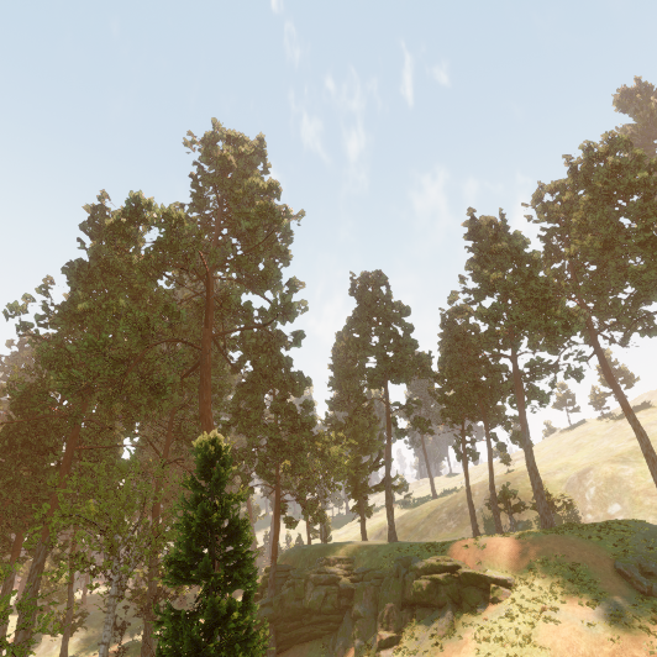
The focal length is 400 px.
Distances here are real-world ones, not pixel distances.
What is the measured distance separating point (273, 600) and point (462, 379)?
90.1 ft

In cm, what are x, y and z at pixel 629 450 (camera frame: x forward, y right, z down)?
(4758, 3537, 1445)

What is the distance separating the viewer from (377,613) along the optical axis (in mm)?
30202

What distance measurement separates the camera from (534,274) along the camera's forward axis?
36357 millimetres

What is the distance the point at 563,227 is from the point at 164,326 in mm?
41260

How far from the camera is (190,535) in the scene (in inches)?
587

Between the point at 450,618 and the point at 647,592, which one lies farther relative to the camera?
the point at 450,618

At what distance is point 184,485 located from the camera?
16177mm

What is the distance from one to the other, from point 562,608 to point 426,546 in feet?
39.1

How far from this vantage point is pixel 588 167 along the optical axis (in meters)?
41.4

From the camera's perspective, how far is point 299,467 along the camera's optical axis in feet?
112

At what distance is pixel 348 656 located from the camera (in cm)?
2852

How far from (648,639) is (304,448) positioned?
23.6 metres

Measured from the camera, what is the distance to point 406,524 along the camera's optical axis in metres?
60.7

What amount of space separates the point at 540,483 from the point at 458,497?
2785 centimetres

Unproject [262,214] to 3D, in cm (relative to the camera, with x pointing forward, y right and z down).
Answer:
(3647, -617, -1045)

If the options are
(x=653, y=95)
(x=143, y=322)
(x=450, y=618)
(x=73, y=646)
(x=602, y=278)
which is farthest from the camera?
(x=653, y=95)

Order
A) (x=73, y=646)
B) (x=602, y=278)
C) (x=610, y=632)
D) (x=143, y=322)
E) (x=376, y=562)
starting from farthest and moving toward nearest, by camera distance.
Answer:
(x=73, y=646) → (x=602, y=278) → (x=376, y=562) → (x=143, y=322) → (x=610, y=632)

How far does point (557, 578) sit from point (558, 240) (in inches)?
1431

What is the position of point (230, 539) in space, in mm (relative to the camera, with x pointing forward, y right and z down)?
(16074, -4124, 8794)

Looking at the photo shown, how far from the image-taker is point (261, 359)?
38.8 meters

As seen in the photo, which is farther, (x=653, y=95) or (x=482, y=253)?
(x=653, y=95)
